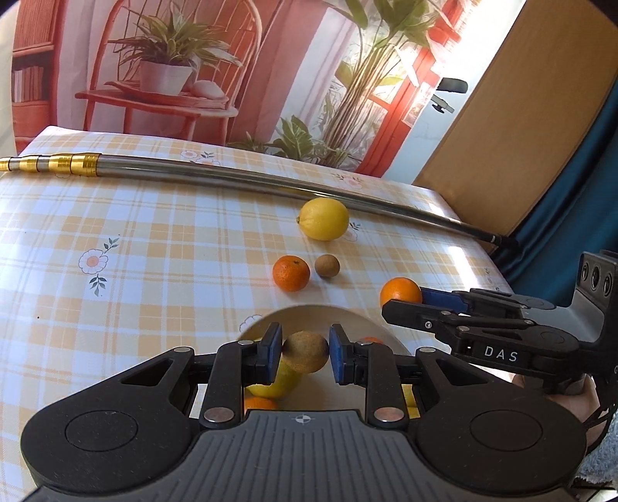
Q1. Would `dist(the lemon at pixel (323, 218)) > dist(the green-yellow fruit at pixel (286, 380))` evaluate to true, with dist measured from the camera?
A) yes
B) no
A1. A

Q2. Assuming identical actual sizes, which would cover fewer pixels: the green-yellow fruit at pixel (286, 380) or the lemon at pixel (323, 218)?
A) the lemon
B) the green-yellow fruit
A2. A

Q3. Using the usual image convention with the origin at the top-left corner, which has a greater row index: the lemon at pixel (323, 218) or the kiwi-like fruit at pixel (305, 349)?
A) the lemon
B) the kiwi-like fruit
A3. B

